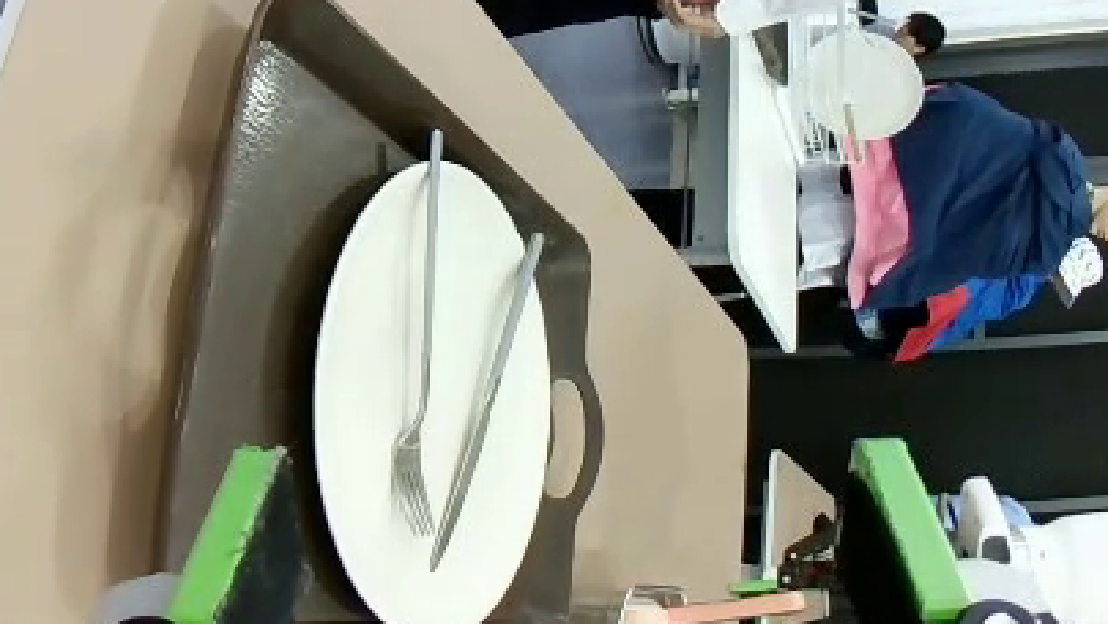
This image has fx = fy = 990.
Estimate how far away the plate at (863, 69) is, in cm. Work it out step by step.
Actual size ≈ 23.7 cm
Edge pixels: (808, 83), (920, 83)
Apparent size = 920 - 808 = 112 px
Depth = focal length × actual size / apparent size = 990 × 23.7 / 112 = 209.5 cm
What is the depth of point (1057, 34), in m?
5.109
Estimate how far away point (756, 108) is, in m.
1.718
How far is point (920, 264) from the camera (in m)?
2.291
